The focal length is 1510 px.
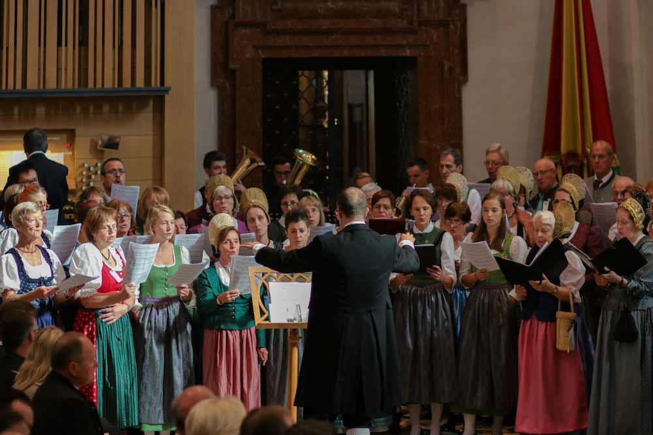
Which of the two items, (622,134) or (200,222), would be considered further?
(622,134)

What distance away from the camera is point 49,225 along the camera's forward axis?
10.3 meters

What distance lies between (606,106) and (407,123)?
7.45 ft

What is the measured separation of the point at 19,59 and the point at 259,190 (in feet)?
12.8

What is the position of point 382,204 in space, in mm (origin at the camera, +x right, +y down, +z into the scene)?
(394, -91, 10562)

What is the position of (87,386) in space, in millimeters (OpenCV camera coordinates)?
(-1415, 1002, 8977)

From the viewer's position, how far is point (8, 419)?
4469 mm

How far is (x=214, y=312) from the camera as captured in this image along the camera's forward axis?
9.28m

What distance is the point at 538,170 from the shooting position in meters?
12.4

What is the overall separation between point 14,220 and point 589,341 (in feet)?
11.7

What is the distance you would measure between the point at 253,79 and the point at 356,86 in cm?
742

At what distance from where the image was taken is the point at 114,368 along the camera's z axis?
904 centimetres

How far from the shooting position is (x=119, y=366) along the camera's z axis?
9070 mm

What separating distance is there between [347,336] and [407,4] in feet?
28.6

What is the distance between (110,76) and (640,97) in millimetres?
5135

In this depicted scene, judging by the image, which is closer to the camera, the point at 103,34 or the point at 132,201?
the point at 132,201

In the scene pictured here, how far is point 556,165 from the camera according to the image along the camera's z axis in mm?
15141

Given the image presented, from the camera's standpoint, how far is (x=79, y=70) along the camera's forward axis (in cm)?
1473

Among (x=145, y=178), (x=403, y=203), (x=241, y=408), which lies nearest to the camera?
(x=241, y=408)

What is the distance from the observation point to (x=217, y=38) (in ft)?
50.4

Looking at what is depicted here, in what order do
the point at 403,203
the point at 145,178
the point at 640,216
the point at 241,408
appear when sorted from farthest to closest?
1. the point at 145,178
2. the point at 403,203
3. the point at 640,216
4. the point at 241,408

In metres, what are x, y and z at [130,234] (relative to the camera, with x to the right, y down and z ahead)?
(-1.35, 0.12, 10.43)
